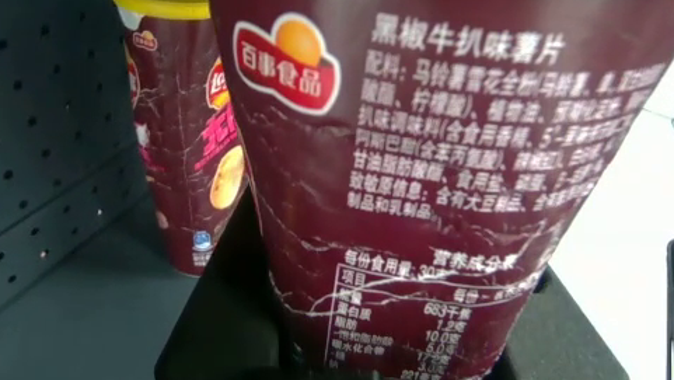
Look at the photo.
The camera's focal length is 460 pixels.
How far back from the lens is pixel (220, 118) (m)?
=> 0.27 m.
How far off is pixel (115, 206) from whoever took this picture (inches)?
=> 14 in.
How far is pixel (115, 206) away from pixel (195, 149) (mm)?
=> 148 mm.
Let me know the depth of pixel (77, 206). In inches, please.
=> 13 in.
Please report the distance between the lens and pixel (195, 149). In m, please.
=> 0.26 m.
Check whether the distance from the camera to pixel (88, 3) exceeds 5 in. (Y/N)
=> Y.
